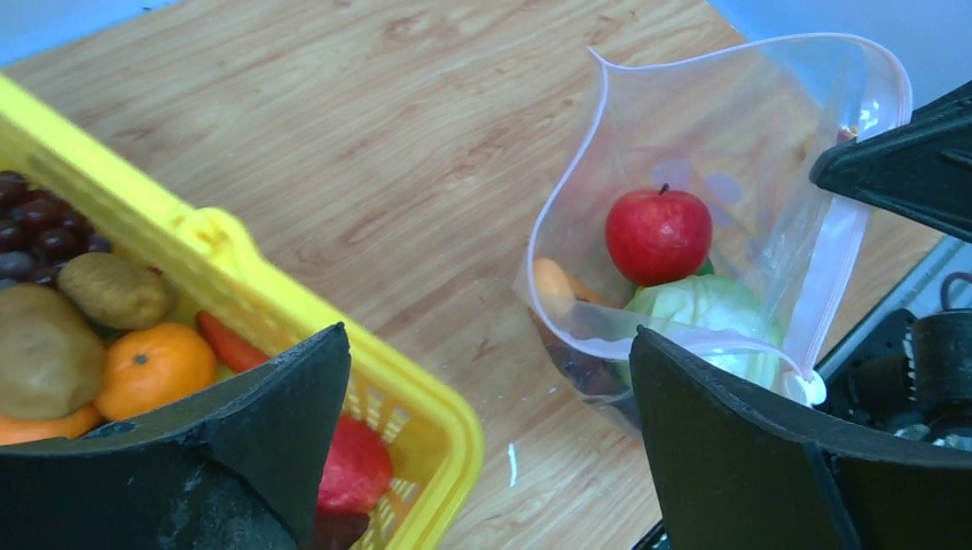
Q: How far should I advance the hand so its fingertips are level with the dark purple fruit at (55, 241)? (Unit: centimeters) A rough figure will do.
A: ~16 cm.
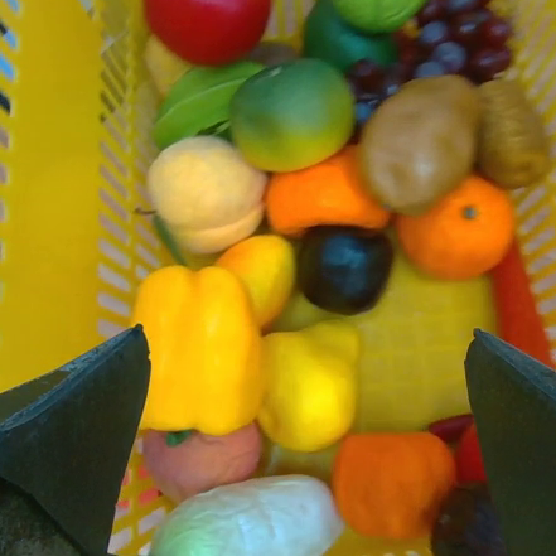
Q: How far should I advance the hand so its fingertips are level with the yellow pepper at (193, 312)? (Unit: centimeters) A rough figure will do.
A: ~7 cm.
